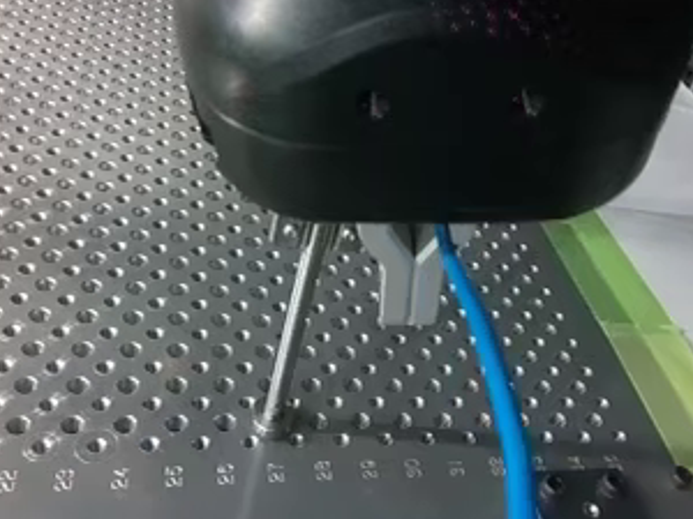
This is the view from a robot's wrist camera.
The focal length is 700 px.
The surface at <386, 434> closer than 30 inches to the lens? Yep.
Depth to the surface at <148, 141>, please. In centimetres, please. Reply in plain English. The surface at <148, 141> sits 44.0 centimetres from the camera.
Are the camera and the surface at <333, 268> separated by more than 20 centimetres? Yep.
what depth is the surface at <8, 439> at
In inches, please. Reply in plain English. Relative to the camera, the surface at <8, 439> sits at a depth of 10.7 inches.
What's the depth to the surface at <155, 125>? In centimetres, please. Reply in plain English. The depth of the surface at <155, 125> is 45.5 centimetres.
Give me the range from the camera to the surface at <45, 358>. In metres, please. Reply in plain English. The surface at <45, 358> is at a depth of 0.302 metres.
